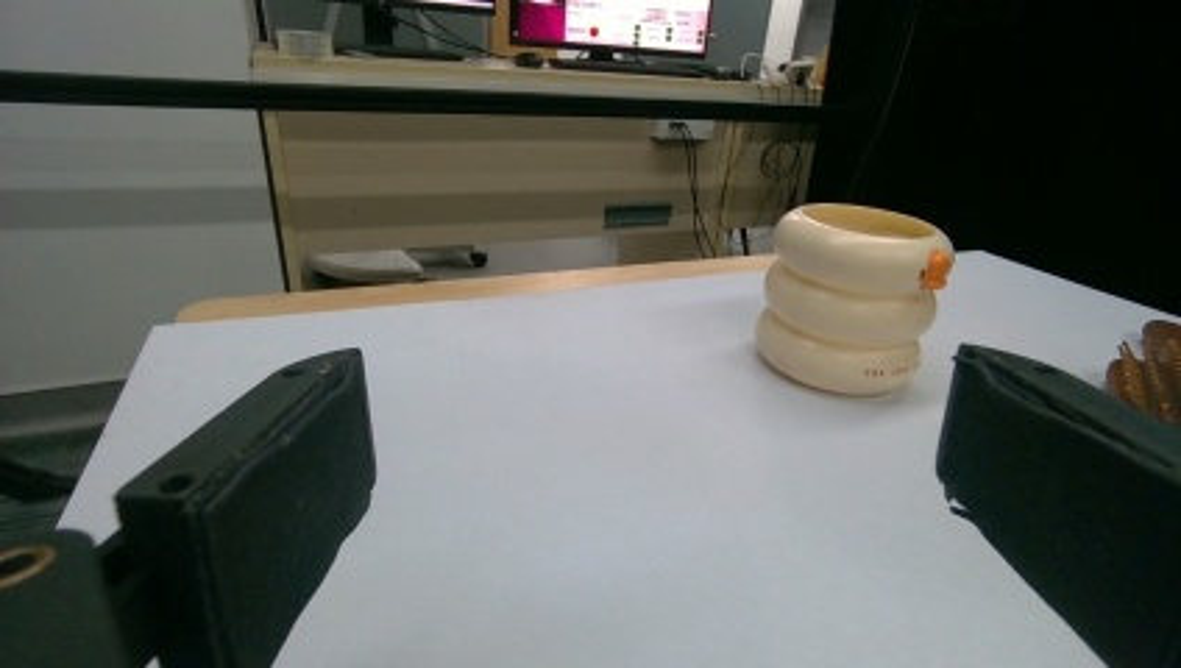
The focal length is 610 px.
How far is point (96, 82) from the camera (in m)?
0.870
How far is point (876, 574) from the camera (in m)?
0.241
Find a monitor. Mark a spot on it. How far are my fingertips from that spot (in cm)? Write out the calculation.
Where the fingertips would meet: at (643, 374), depth ≈ 11.4 cm
Monitor: at (608, 29), depth ≈ 174.8 cm
Forward = object depth - fingertip depth = 174.8 - 11.4 = 163.4 cm
Right of the fingertips ≈ 3.9 cm
Down from the fingertips ≈ -89.4 cm
Straight-line distance = √(forward² + right² + down²) = √(163.4² + 3.9² + (-89.4)²) = 186.3 cm
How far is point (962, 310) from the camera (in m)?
0.524
